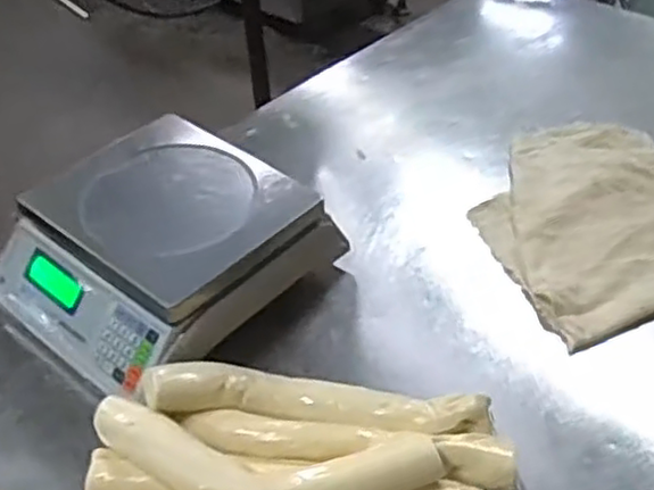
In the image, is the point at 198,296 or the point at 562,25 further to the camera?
the point at 562,25

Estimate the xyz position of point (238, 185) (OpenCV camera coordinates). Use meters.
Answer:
(-0.101, -0.068, 0.881)

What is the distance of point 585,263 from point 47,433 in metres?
0.634

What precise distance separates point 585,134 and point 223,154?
0.564 m

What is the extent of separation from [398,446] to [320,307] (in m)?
0.268

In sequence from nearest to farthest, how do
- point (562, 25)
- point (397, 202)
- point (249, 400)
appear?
point (249, 400), point (397, 202), point (562, 25)

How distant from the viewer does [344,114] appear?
120.8 centimetres

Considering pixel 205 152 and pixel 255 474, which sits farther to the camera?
pixel 205 152

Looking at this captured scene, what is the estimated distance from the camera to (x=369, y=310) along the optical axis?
906mm

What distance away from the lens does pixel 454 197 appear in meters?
1.043

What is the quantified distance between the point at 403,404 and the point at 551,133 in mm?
593

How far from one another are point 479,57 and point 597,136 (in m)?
0.258

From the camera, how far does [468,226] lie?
0.993m

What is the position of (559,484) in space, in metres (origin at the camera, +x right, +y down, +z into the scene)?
(0.221, 0.228, 0.716)

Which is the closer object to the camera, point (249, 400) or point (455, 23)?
point (249, 400)

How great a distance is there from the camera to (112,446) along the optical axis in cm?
73.7

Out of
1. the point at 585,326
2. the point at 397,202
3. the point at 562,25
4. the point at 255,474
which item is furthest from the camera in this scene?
the point at 562,25

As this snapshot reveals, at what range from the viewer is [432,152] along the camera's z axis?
44.66 inches

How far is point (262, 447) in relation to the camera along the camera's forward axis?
2.412ft

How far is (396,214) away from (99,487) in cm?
52.0

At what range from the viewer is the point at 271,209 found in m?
0.863

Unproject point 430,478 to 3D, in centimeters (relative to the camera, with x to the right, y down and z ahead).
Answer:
(9.2, 20.6, 66.9)

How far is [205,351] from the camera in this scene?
853 millimetres
